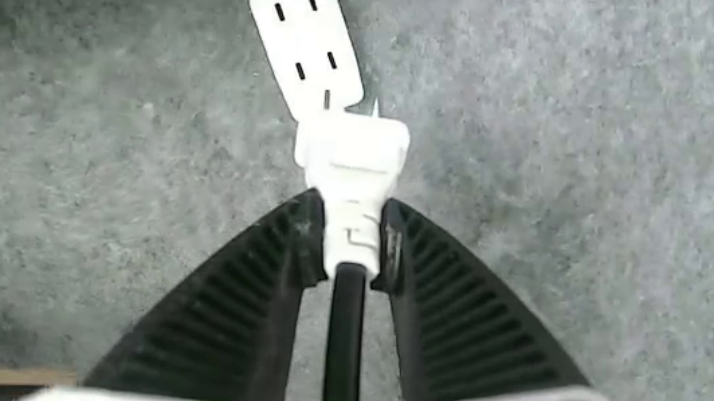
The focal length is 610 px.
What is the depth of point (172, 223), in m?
0.24
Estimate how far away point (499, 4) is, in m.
0.26
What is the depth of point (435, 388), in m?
0.08
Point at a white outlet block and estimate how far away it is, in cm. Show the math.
Pixel: (297, 14)
Edge pixels: (269, 60), (348, 33)
Span in the image = √((348 − 269)² + (60 − 33)²) = 83 px
Actual span ≈ 3.2 cm
Distance from the camera = focal length × actual span / span in the image = 610 × 3.2 / 83 = 23.5 cm
